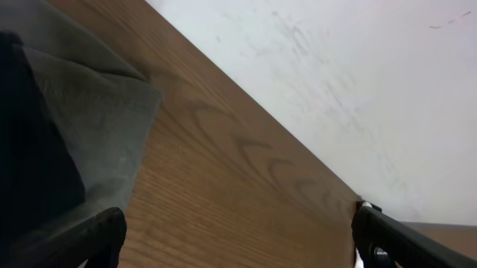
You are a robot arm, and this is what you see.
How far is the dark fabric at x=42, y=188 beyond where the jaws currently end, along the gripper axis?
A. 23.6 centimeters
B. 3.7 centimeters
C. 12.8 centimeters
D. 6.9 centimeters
D
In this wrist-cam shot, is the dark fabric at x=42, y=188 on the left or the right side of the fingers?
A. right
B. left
B
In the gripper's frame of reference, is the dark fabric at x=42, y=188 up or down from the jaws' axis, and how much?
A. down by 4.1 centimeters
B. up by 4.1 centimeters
A
